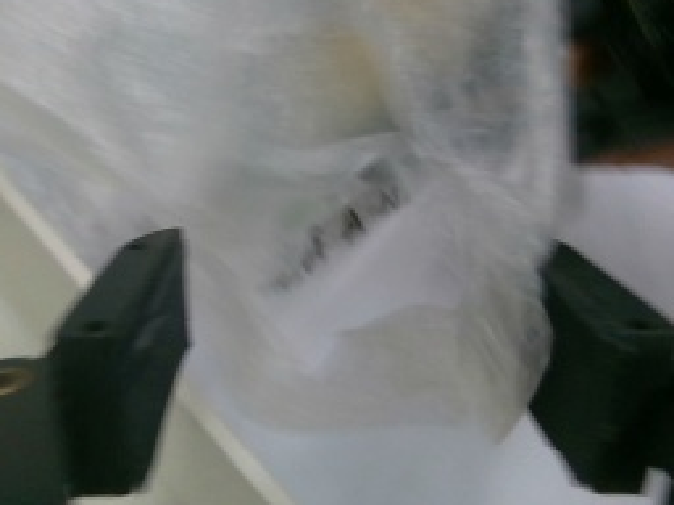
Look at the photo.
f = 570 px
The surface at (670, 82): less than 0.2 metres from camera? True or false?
True.
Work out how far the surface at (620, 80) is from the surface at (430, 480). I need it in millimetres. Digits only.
166
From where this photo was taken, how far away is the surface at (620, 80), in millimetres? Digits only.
171
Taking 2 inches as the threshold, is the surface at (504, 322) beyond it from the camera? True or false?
True.
